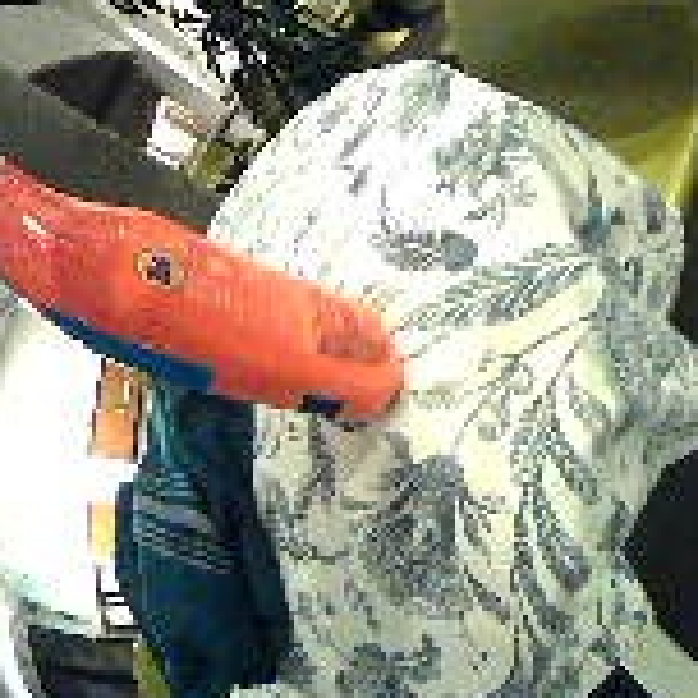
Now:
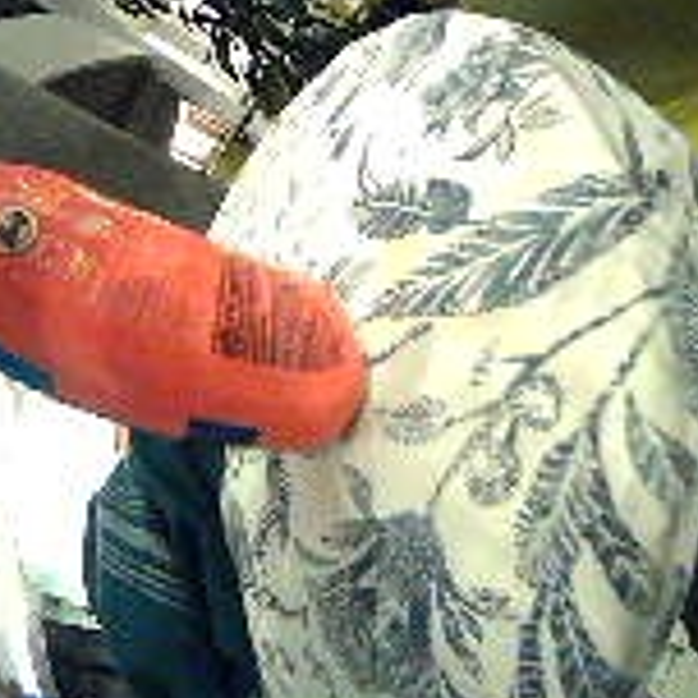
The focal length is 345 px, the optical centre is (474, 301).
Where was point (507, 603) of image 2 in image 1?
[506, 501]
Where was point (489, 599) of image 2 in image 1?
[494, 500]
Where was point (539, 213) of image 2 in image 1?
[520, 266]
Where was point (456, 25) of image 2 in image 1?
[458, 86]
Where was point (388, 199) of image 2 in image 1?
[410, 240]
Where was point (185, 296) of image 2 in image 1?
[293, 316]
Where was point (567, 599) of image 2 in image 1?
[540, 491]
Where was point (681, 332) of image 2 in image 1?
[603, 340]
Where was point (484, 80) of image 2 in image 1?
[483, 154]
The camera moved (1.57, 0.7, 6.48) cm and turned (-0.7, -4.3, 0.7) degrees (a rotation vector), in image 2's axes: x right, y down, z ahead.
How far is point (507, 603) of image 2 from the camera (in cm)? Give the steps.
Same point in image 1: (506, 501)
Lens distortion: too large to triangulate
Depth ≈ 6.9 cm
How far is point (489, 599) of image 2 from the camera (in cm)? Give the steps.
Same point in image 1: (494, 500)
Lens distortion: too large to triangulate
Depth ≈ 7.2 cm
